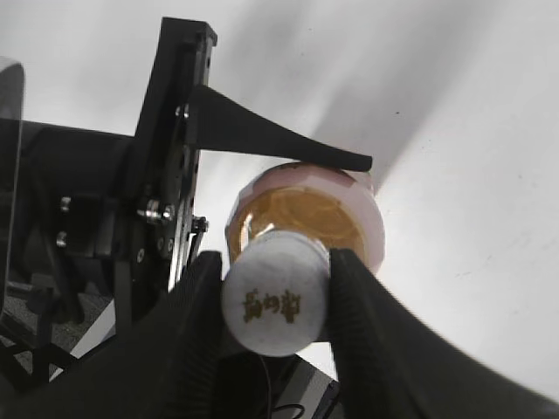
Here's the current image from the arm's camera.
The lateral shift required before the jaws line up with the small round white plastic cap at (274, 304) is 1 millimeter to the left.
Along the camera's viewing axis, the small round white plastic cap at (274, 304) is 110 millimeters out.
